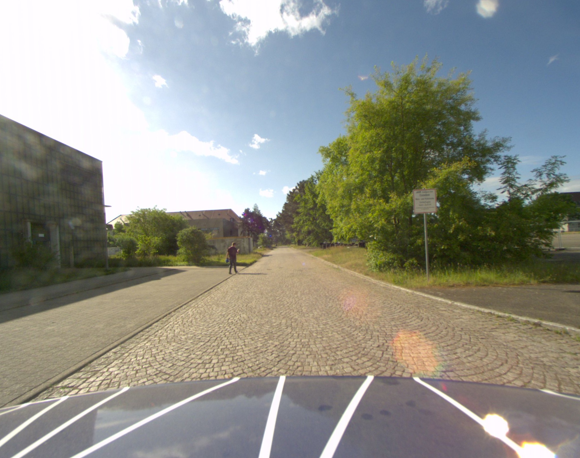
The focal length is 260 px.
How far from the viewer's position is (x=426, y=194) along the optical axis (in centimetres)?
829

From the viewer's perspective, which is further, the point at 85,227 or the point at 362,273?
the point at 85,227

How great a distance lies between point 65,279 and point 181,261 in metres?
10.0

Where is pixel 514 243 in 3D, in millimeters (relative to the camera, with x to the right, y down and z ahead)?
(7464, 506, 8890)

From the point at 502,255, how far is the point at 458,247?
164 cm

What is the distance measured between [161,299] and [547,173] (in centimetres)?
1394

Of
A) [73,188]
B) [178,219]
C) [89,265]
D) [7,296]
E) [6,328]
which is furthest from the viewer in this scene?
[178,219]

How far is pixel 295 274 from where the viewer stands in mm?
13975

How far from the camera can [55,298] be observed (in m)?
8.61

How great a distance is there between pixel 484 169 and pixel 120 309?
42.1ft

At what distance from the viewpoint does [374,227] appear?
10.2 metres

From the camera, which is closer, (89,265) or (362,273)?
(362,273)

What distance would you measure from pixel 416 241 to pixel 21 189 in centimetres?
2424

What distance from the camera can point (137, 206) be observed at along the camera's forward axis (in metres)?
33.0

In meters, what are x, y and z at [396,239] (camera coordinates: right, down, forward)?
(4.52, 0.49, 11.22)

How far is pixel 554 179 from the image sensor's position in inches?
369

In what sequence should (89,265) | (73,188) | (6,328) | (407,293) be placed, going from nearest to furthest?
1. (6,328)
2. (407,293)
3. (89,265)
4. (73,188)

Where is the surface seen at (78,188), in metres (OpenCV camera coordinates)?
(-18.36, -3.45, 22.33)

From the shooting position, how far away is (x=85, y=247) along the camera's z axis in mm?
22436

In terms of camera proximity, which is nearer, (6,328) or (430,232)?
(6,328)

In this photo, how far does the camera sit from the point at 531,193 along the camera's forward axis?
32.7 ft

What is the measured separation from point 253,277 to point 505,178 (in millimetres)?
11231

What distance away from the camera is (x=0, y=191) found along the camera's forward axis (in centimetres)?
1597
